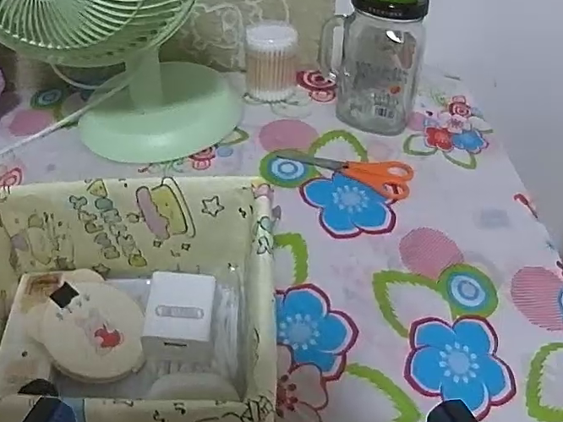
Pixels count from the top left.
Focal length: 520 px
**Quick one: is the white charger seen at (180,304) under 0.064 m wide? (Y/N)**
Y

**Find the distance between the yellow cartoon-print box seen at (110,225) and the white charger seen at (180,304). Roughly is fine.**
0.08 m

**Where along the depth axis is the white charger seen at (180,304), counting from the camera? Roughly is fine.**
0.29 m

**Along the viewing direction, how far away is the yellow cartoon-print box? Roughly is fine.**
0.33 m

